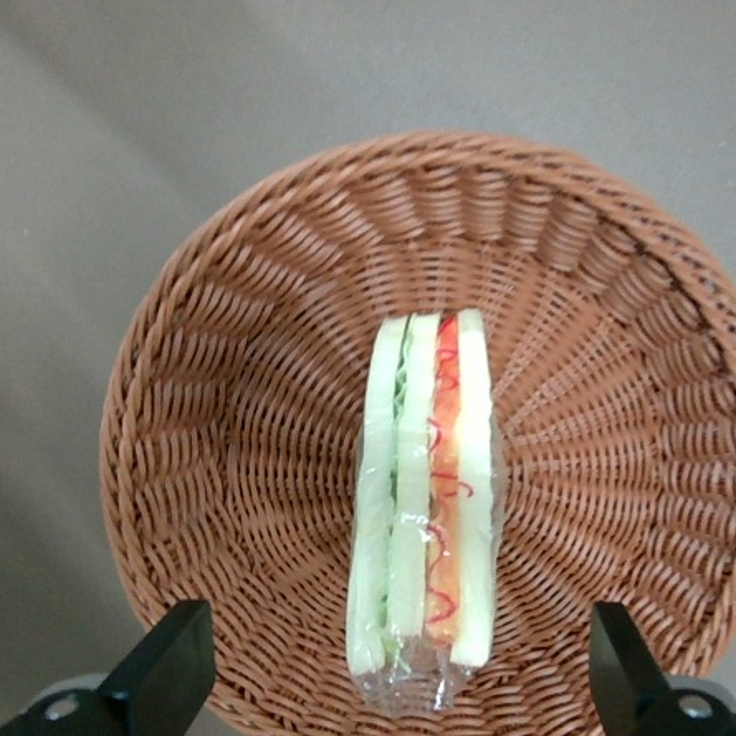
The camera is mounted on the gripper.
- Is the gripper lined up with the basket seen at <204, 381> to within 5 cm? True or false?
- false
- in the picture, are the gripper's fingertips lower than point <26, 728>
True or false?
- False.
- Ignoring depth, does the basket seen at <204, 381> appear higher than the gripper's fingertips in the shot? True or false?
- True.
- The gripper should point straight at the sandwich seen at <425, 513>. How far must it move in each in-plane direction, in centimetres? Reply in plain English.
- For the TCP to aim directly at the sandwich seen at <425, 513>, the required in-plane correction is 0.2 cm right and 0.3 cm up.
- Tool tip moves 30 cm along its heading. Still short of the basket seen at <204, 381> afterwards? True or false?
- false
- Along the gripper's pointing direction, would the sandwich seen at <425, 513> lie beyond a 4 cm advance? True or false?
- true
